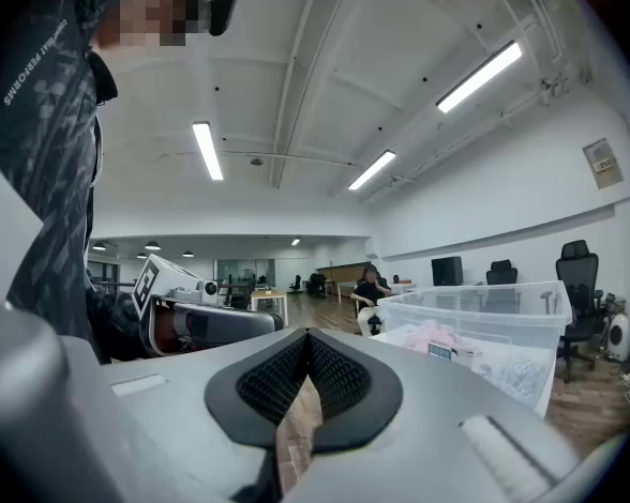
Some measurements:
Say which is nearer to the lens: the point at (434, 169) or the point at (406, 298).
the point at (406, 298)

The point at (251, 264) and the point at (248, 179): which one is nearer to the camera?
the point at (248, 179)

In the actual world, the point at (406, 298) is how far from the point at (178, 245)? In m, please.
6.67 m

